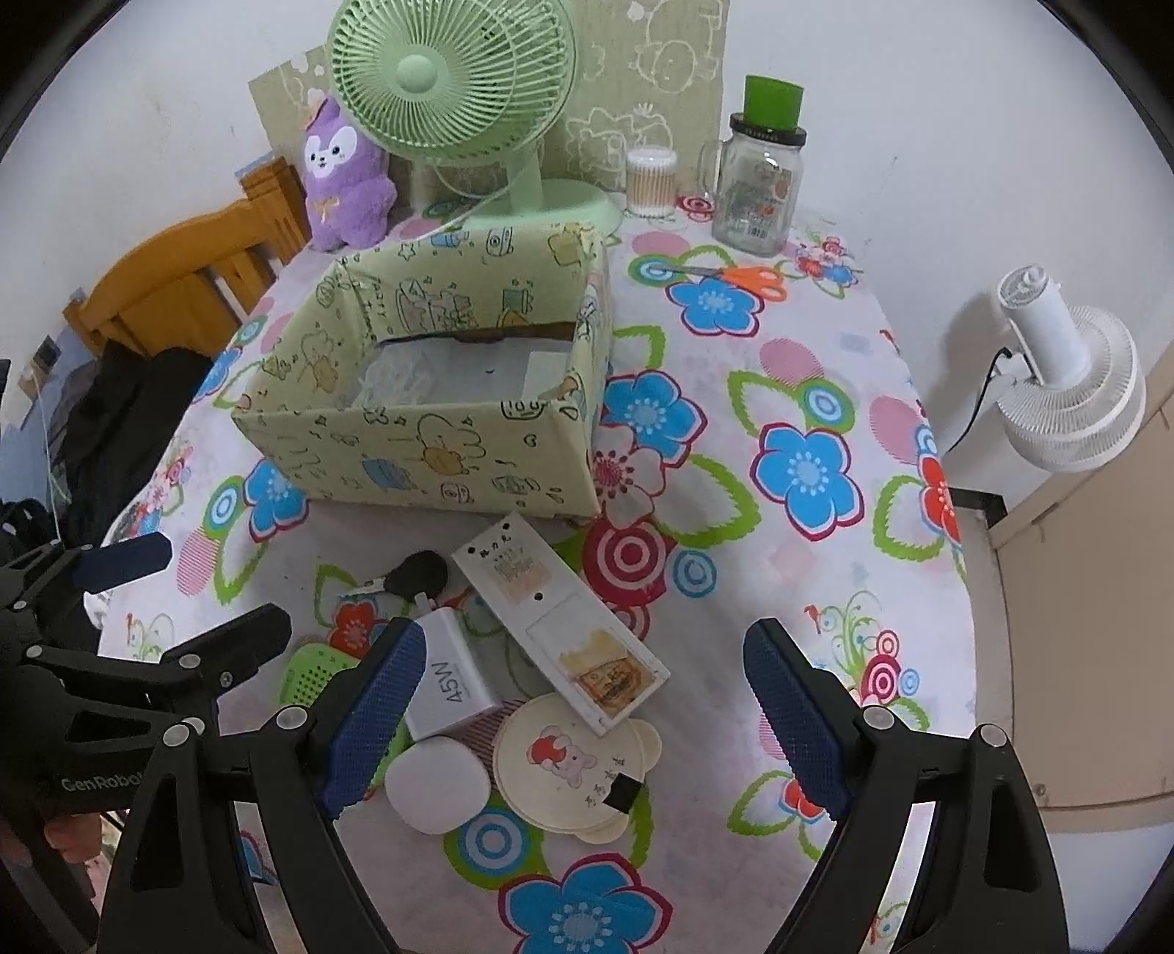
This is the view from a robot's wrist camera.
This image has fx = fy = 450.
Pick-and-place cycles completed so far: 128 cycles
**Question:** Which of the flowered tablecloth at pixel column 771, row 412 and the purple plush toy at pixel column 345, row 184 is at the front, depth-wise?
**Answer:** flowered tablecloth

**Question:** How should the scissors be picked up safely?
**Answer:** Grip them by the handles and keep the blades closed and pointed away from people.

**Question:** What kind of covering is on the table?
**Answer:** The table is covered with a white cloth printed with colourful flowers and circles.

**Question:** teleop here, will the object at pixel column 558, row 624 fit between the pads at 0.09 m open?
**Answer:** Yes.

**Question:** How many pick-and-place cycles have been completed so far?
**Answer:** 128 cycles

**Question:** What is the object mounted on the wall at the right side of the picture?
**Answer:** It is a white electric fan.

